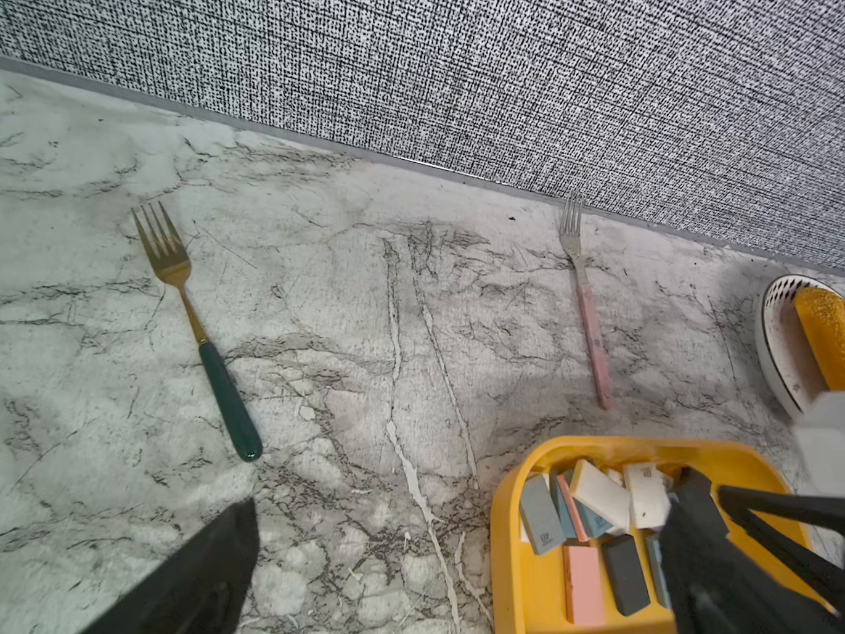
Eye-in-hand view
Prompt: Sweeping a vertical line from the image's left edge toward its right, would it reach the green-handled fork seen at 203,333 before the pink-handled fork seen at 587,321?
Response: yes

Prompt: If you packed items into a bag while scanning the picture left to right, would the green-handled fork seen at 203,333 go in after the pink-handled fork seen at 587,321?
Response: no

